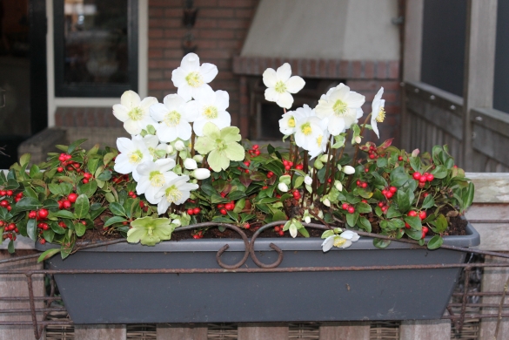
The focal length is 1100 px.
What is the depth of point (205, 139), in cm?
141.2
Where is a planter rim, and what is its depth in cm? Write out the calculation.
Position in the image: (262, 244)
Edges: (36, 248), (478, 241)
Size in pixels = sqrt((478 - 36)^2 + (248 - 241)^2) = 442 px
True size: about 57.9 cm
Depth = focal length * true size / size in pixels = 1100 * 57.9 / 442 = 144.1 cm
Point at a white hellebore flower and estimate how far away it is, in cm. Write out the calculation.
Position in the image: (340, 108)
Edges: (329, 132), (349, 87)
Size in pixels = sqrt((349 - 329)^2 + (132 - 87)^2) = 49 px
True size: about 6.3 cm
Depth = focal length * true size / size in pixels = 1100 * 6.3 / 49 = 141.4 cm
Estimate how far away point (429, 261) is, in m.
1.47
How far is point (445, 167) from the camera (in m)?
1.49
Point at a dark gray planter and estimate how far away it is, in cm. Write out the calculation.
Position in the image: (257, 288)
Edges: (58, 284), (455, 281)
Size in pixels = sqrt((455 - 58)^2 + (284 - 281)^2) = 397 px
True size: about 53.7 cm
Depth = focal length * true size / size in pixels = 1100 * 53.7 / 397 = 148.8 cm
